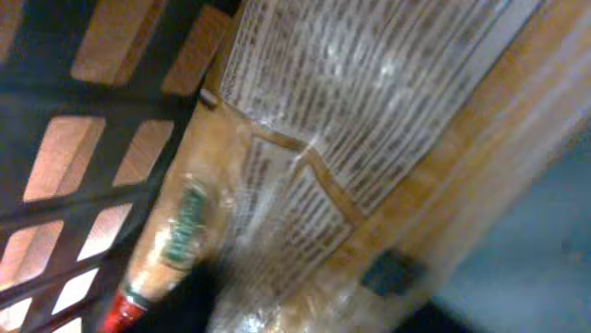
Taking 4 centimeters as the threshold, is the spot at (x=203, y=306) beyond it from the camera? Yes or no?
yes
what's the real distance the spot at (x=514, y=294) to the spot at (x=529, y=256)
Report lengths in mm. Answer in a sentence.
The spot at (x=514, y=294) and the spot at (x=529, y=256) sit about 13 millimeters from each other.
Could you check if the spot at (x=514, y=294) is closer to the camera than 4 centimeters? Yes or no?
no
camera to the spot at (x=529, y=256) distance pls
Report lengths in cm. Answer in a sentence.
Relative to the camera, the spot at (x=529, y=256) sits at a depth of 8.7 centimeters.
